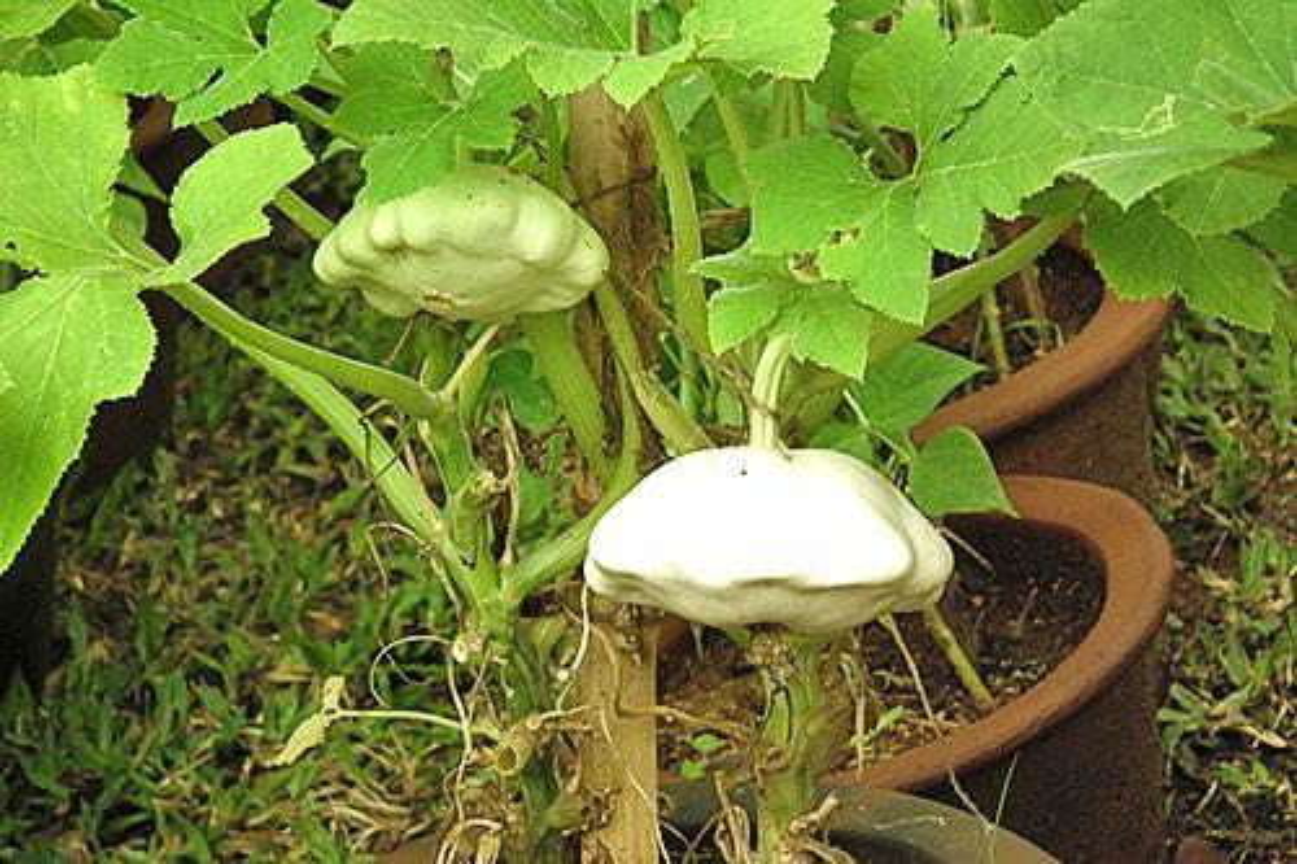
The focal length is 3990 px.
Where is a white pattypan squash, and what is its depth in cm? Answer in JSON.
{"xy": [769, 540], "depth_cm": 149.7}
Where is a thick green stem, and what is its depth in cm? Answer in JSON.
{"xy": [309, 354], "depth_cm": 156.6}
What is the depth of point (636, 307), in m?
1.678
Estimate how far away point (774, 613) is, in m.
1.524
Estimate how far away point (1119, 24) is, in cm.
139.0
